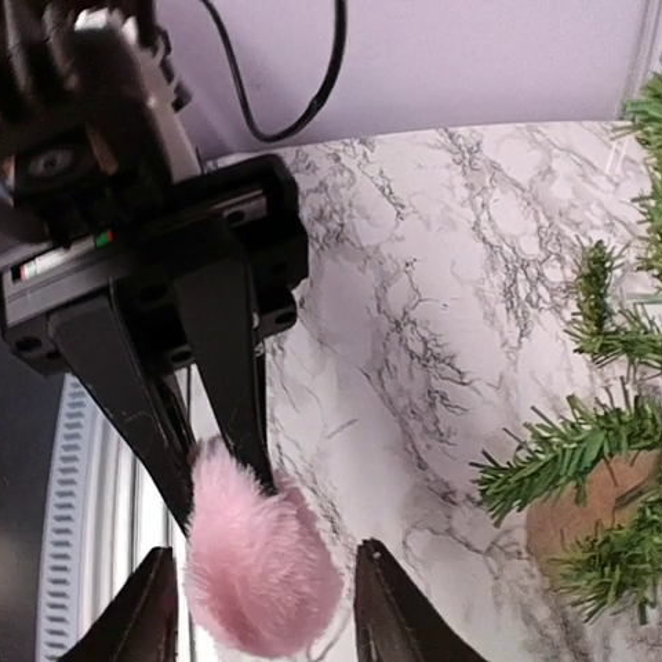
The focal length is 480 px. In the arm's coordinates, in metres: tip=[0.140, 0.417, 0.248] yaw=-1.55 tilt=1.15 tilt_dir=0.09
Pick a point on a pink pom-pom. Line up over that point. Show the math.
Pink pom-pom: pixel (265, 585)
Where the gripper would land: (268, 570)
Error right in the image ≈ -0.001 m
Error up in the image ≈ -0.004 m
Image right, in the arm's axes = (cos(yaw), sin(yaw)) = (cos(-1.55), sin(-1.55)) = (0.021, -1.000)
Image up, in the arm's axes = (-sin(yaw), cos(yaw)) = (1.000, 0.021)
Move = error right × image right + error up × image up = -0.001 × (0.021, -1.000) + (-0.004) × (1.000, 0.021) = (-0.004, 0.001) m
Target = tip + move = (0.140, 0.417) + (-0.004, 0.001) = (0.136, 0.418) m
Distance to move = √((-0.004)² + 0.001²) = 0.004 m
Lined up to begin with (within 0.02 m)? 0.004 < 0.02, so yes
